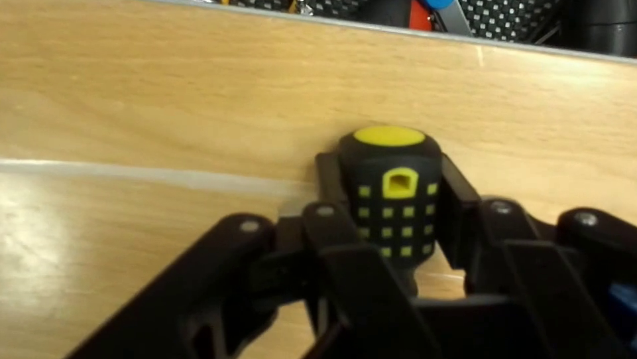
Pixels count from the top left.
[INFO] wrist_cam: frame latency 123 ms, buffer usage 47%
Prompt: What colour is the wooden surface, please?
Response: Light brown

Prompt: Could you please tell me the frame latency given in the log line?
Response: 123 ms

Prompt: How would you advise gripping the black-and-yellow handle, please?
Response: Firmly, by its textured sides

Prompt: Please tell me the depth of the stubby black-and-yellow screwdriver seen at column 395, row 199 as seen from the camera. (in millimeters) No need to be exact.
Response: 143

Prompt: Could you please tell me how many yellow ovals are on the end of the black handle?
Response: One

